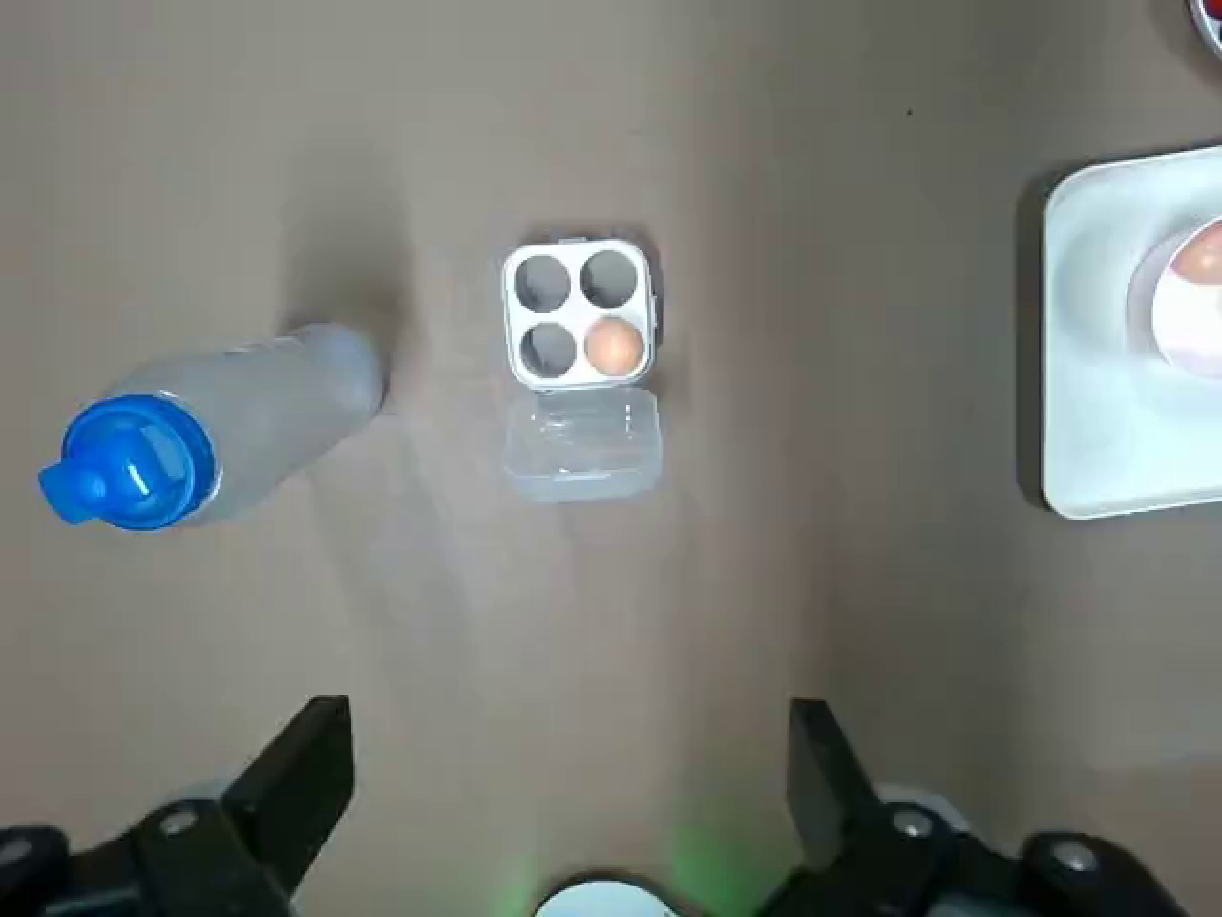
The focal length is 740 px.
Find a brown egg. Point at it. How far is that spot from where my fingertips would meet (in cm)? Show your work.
Where the fingertips would meet: pixel (575, 709), depth ≈ 15.6 cm
Brown egg: pixel (613, 342), depth ≈ 50.8 cm
Ahead = object depth - fingertip depth = 50.8 - 15.6 = 35.2 cm
Right of the fingertips ≈ 0.8 cm
Down from the fingertips ≈ -13.7 cm
Distance = √(ahead² + right² + down²) = √(35.2² + 0.8² + (-13.7)²) = 37.8 cm
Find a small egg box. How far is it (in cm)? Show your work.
Location: (569, 285)
Opposite edges: (504, 319), (655, 308)
Apparent size = √((655 - 504)² + (319 - 308)²) = 151 px
Real size ≈ 10.6 cm
Distance = focal length · real size / apparent size = 740 · 10.6 / 151 = 51.9 cm
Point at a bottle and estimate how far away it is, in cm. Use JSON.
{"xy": [193, 438], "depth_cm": 34.3}
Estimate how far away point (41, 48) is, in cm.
50.3
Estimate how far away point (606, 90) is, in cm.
51.0
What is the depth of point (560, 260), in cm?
51.3
